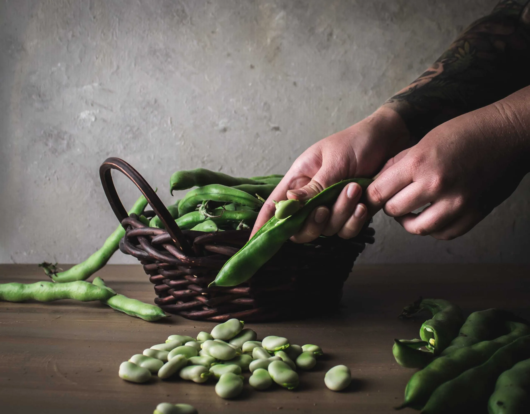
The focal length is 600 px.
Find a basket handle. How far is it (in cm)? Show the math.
Position in the image: (146, 193)
Opposite edges: (101, 164), (193, 254)
Apparent span = √((193 − 101)² + (254 − 164)²) = 129 px
Physical span ≈ 12.3 cm
Depth = focal length × physical span ÷ apparent span = 600 × 12.3 ÷ 129 = 57.2 cm
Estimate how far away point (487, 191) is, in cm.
56.5
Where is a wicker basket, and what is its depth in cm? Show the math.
Position in the image: (207, 255)
Opposite edges: (123, 238), (341, 293)
Apparent span = √((341 − 123)² + (293 − 238)²) = 225 px
Physical span ≈ 22.5 cm
Depth = focal length × physical span ÷ apparent span = 600 × 22.5 ÷ 225 = 60.0 cm
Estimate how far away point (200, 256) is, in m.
0.575
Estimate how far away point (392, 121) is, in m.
0.697
